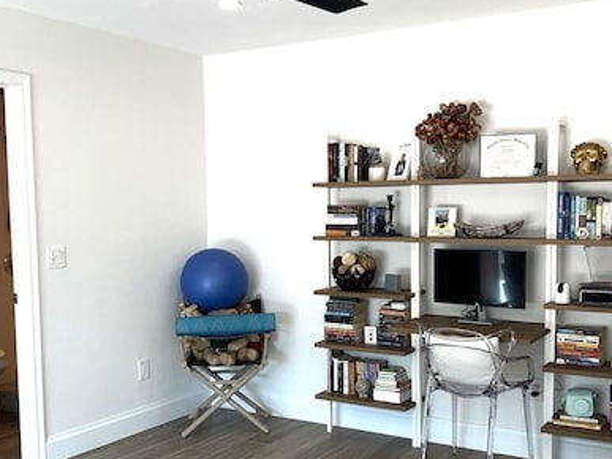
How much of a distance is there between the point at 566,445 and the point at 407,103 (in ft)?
7.27

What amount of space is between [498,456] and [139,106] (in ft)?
10.2

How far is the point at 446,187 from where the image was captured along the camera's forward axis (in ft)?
14.9

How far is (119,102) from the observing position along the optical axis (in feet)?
15.6

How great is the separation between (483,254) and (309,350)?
1.46 metres

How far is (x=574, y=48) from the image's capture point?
13.5 feet

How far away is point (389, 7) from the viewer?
4.09m

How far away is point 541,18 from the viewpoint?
165 inches

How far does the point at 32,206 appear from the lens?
4.21 m

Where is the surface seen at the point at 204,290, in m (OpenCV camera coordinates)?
(-0.65, 0.39, 4.84)

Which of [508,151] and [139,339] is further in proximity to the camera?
[139,339]

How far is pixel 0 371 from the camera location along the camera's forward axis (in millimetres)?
5117

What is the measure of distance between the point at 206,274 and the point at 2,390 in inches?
74.9

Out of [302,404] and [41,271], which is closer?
[41,271]

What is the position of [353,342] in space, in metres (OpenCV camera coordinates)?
(0.30, 0.70, 4.64)

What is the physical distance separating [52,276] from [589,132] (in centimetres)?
310

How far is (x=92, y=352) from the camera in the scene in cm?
458

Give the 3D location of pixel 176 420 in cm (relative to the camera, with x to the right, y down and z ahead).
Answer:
(-89, 131, 514)

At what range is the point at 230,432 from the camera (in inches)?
191

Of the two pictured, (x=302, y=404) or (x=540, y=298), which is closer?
(x=540, y=298)

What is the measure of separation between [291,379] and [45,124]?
90.3 inches
